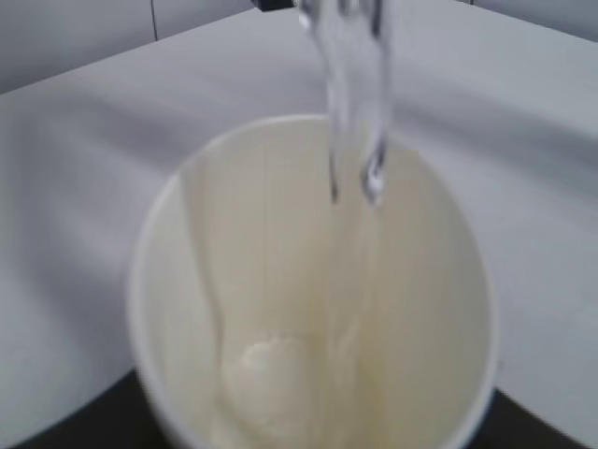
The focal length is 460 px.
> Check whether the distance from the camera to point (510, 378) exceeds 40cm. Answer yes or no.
No.
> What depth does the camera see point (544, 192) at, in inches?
13in.
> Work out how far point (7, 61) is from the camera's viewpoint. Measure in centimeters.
38cm.
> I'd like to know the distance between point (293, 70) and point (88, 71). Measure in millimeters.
180mm.
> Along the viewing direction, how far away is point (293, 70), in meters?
0.44m.
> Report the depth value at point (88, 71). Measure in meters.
0.39m.
